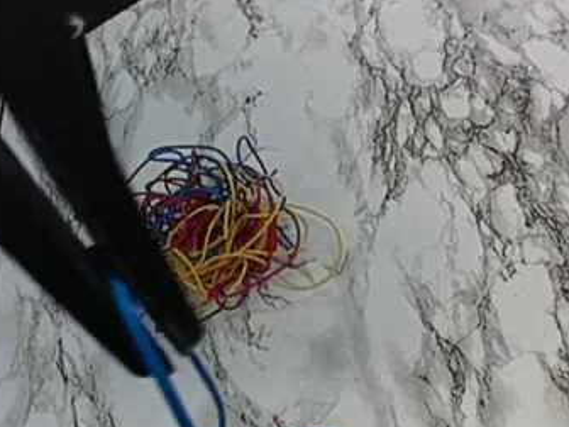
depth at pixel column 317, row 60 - 0.447 m
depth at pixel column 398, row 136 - 0.401 m
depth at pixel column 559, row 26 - 0.438 m
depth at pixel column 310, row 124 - 0.415 m
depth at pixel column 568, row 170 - 0.372 m
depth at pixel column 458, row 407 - 0.307 m
